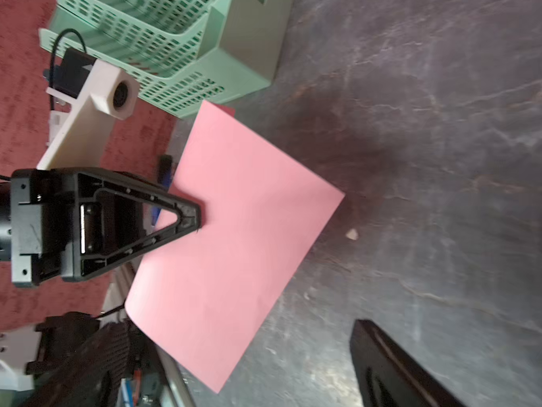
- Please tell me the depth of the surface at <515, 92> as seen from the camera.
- The depth is 17.5 centimeters.
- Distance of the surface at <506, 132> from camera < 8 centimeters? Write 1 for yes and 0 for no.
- 0
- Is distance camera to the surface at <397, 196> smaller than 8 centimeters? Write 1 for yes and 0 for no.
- 0
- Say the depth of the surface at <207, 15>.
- 35.3 centimeters, roughly.
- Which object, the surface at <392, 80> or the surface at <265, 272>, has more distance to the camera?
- The surface at <392, 80> is the farther one.
